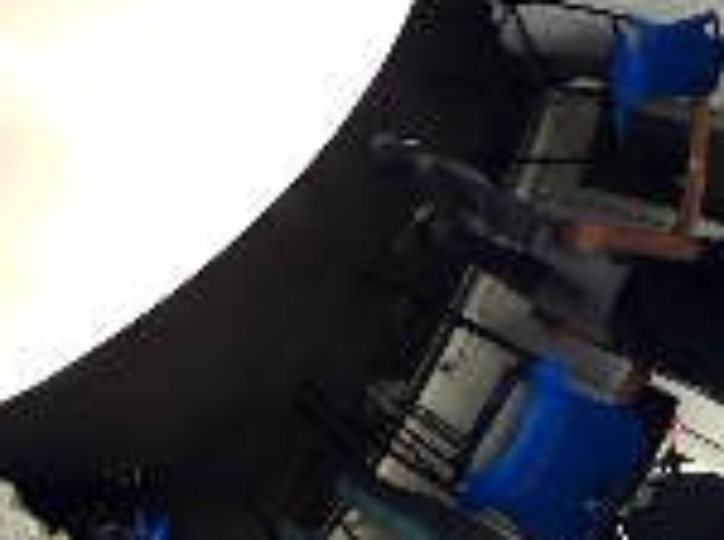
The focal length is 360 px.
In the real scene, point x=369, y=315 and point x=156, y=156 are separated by 142 cm, point to point.
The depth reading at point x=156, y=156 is 19 cm.
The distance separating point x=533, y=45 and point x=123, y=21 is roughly 200 cm.
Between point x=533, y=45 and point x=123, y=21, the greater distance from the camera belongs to point x=533, y=45.
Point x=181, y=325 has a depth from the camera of 94 cm.
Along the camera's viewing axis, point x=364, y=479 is 100 cm out.
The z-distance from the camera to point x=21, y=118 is 13 cm.
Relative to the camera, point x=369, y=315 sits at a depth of 158 cm.
